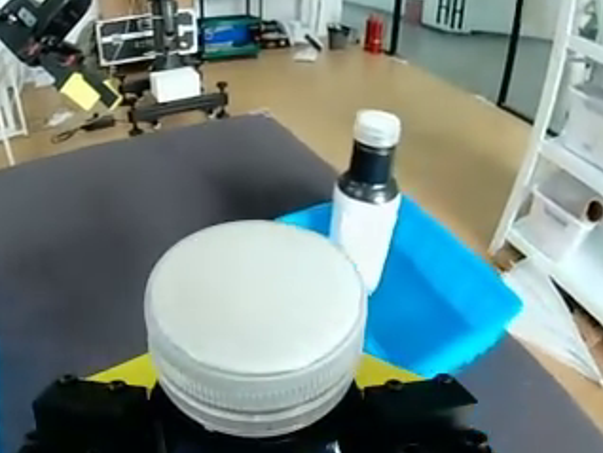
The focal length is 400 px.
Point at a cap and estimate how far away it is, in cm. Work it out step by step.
Location: (255, 304)
Opposite edges: (148, 329), (363, 329)
Apparent span = 363 - 148 = 215 px
Real span ~ 4.0 cm
Depth = focal length * real span / apparent span = 400 * 4.0 / 215 = 7.4 cm
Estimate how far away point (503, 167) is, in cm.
224.1
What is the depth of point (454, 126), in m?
2.708
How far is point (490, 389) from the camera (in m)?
0.324
